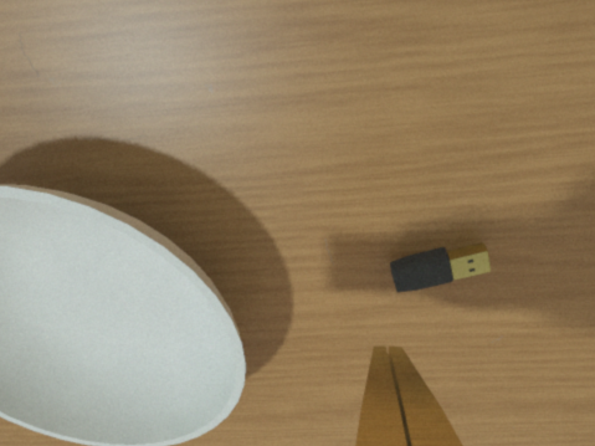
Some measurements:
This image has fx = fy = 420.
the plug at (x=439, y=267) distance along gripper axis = 2.0 centimeters
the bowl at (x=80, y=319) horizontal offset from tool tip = 11.3 centimeters to the left
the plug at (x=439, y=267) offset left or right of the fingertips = 1.7 centimeters to the right
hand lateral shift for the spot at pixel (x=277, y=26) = 3.0 centimeters to the left
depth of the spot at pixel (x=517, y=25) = 10.2 centimeters
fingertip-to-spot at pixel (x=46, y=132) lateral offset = 10.0 centimeters to the left
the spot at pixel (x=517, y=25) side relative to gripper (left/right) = right
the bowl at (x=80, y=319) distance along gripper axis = 2.9 centimeters
